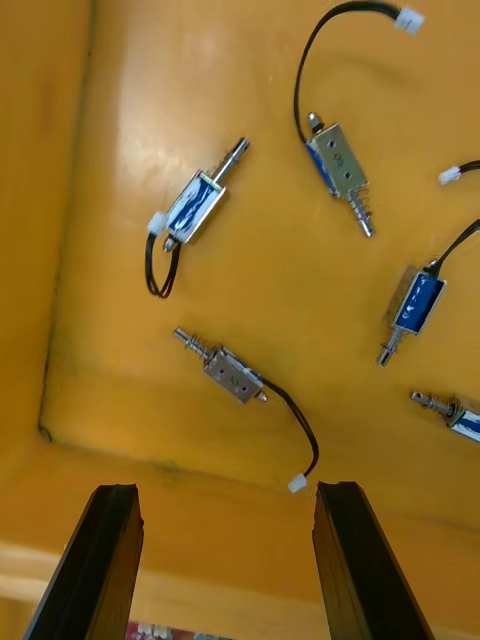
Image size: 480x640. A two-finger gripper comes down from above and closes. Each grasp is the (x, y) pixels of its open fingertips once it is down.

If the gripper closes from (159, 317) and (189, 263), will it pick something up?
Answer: No

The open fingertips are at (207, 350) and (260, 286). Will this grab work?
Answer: No

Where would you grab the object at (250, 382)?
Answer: [[205, 389], [249, 339]]

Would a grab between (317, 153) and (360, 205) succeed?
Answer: No

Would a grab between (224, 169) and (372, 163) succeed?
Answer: No

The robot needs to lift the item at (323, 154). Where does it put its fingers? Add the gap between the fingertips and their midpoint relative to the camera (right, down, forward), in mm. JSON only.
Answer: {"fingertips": [[302, 199], [375, 156]], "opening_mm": 38, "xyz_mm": [50, -62, 183]}

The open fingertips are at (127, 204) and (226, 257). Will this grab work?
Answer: Yes

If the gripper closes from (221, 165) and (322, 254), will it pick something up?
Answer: No

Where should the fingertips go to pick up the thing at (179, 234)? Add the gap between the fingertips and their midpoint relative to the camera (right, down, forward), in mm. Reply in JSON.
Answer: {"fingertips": [[135, 217], [211, 259]], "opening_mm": 39, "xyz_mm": [-26, -32, 179]}

